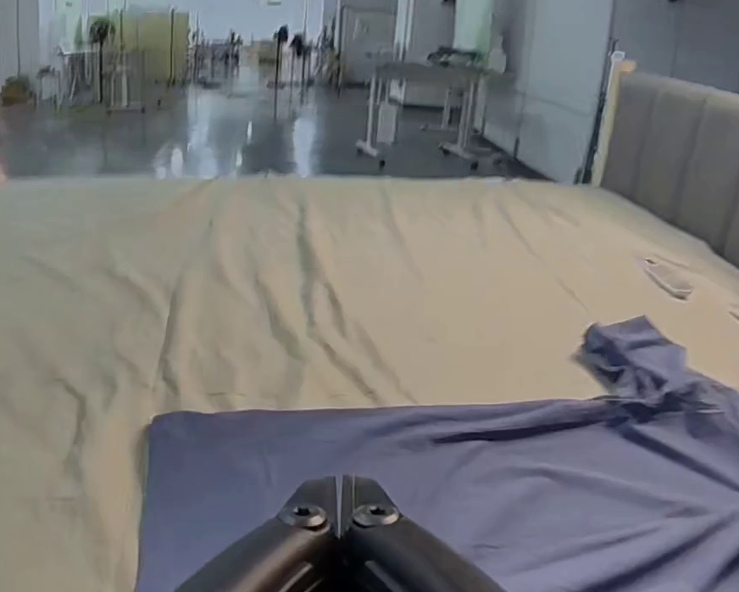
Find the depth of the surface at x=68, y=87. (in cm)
Around 495.2 cm
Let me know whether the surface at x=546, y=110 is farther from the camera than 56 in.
Yes
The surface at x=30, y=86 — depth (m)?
Around 4.894 m
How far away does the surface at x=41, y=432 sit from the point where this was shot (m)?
Around 0.343 m
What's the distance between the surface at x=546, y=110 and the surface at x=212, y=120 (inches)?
Around 122.3 in
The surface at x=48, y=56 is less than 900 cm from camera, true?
Yes
